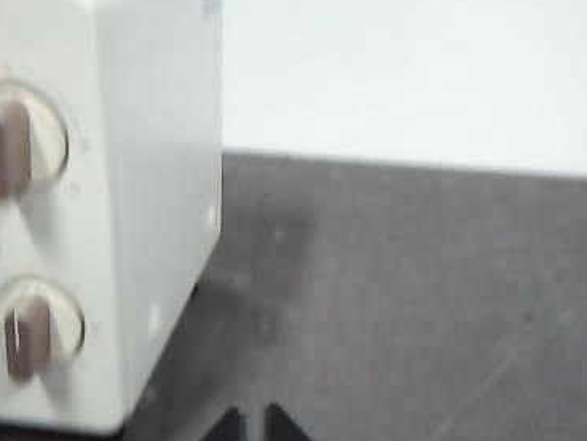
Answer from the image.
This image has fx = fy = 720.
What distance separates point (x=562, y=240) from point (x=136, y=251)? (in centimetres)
39.9
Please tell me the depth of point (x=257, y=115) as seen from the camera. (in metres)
0.724
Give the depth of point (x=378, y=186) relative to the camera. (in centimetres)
67.3
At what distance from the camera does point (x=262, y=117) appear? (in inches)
28.5
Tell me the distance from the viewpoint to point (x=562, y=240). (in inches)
22.8
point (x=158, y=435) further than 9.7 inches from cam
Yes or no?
Yes.
